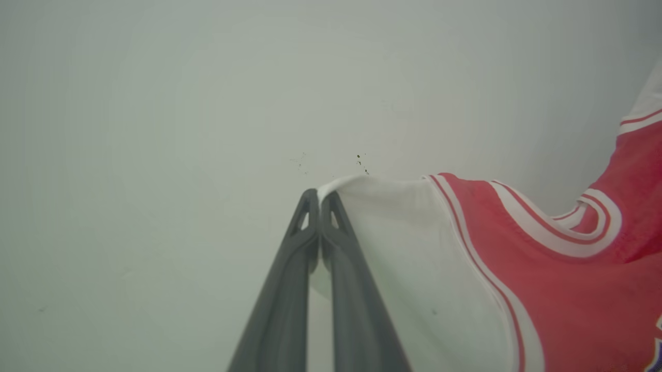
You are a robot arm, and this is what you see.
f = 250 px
Query: Camera-to-pixel (210,125) range?
Result: Roughly 32.8 cm.
Query: Pixel (243,68) — depth?
Result: It's 33.5 cm away.
Query: What depth does the camera see pixel (113,95) at?
Result: About 30.0 cm from the camera.
